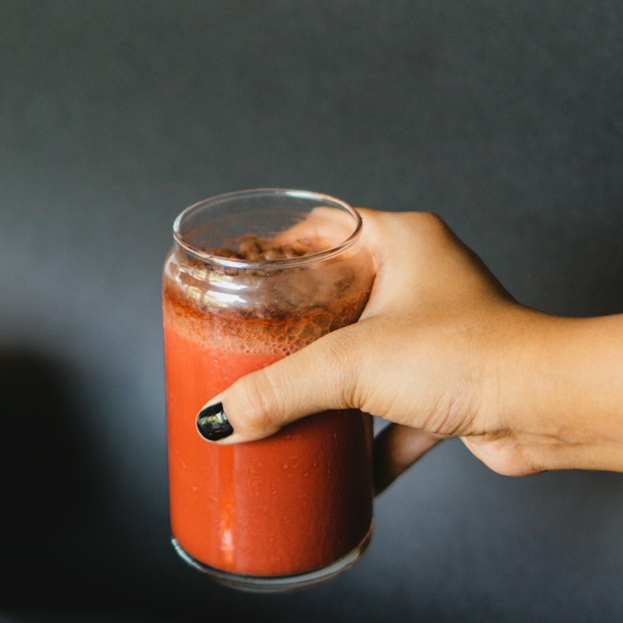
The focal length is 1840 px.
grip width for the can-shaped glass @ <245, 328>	7.2 cm.
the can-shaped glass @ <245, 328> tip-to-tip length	14.2 cm.
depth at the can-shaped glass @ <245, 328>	62.2 cm.
